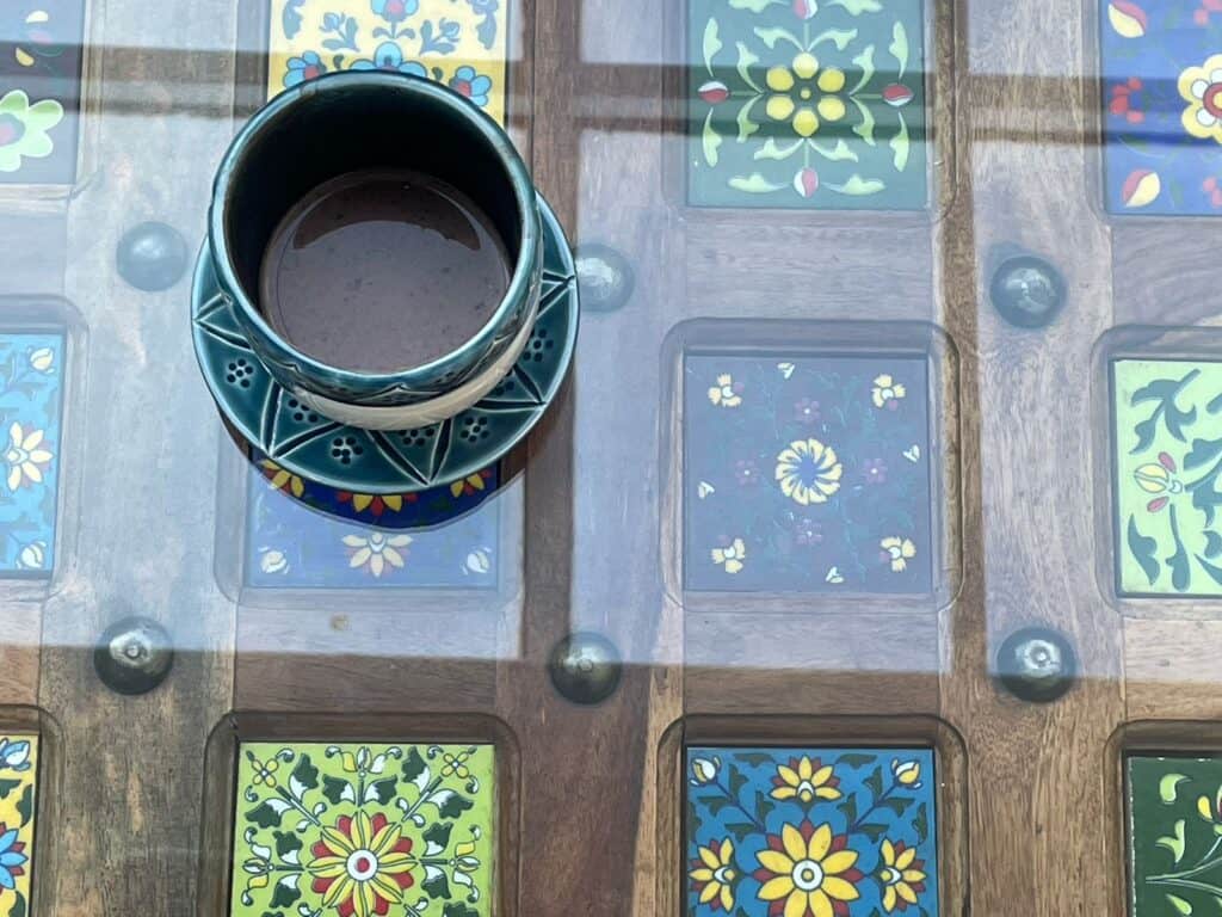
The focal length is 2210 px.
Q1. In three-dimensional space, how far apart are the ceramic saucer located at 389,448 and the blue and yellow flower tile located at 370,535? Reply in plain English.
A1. Just about 4.1 centimetres.

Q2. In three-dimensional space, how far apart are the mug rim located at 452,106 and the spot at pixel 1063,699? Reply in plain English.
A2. Just about 28.6 centimetres.

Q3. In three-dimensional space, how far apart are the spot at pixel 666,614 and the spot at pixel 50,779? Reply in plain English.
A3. Just about 21.3 centimetres.

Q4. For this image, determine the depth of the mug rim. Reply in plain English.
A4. Somewhere near 68.5 centimetres.

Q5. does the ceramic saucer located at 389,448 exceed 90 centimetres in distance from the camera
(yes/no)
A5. no

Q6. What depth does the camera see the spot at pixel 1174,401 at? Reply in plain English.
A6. Roughly 76.9 centimetres.

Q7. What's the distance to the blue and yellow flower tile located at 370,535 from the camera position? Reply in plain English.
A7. Close to 74.7 centimetres.

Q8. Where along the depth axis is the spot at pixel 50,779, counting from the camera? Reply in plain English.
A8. Approximately 73.8 centimetres.

